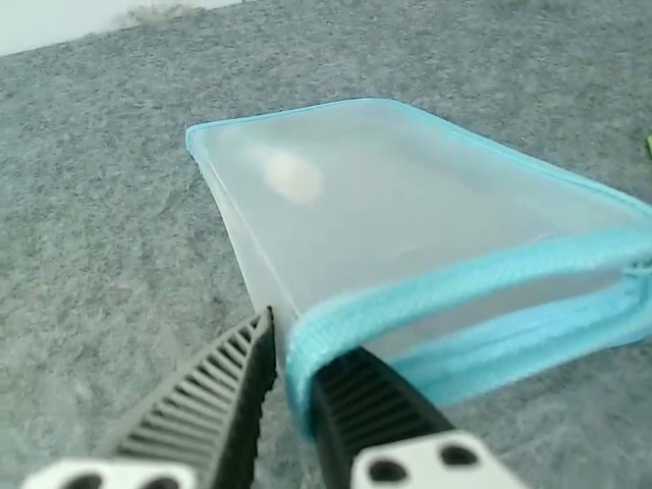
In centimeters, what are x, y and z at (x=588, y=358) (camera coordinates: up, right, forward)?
(-4.8, 11.3, 19.9)

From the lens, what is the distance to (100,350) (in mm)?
209

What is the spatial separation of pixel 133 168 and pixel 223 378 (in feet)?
0.681

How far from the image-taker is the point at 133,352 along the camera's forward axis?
0.208 m

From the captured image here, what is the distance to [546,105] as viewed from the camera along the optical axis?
282 millimetres

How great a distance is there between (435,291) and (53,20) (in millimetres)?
361

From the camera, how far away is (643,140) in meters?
0.263

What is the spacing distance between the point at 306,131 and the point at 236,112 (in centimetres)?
5.8

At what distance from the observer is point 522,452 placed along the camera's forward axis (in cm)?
18.1

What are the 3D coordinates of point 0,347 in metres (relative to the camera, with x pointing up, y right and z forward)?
(-0.047, -0.149, 0.211)

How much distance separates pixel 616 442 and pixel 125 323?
21.5 centimetres

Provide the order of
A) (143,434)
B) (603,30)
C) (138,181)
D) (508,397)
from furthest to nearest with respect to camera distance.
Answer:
(603,30), (138,181), (508,397), (143,434)

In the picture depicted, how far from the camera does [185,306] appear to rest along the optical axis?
22.0cm

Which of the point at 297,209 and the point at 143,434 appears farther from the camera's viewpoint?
the point at 297,209

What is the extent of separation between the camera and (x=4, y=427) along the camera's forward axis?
192 millimetres

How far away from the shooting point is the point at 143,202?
255mm

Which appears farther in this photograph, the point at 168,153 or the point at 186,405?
the point at 168,153

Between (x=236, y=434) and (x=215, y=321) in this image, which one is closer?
(x=236, y=434)

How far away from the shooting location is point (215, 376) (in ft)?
0.320

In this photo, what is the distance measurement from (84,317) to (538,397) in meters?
0.206

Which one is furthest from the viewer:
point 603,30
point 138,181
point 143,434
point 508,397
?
point 603,30

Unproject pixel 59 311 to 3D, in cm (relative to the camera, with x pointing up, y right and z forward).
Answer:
(-3.1, -12.7, 22.1)

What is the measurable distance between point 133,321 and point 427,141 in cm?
17.6
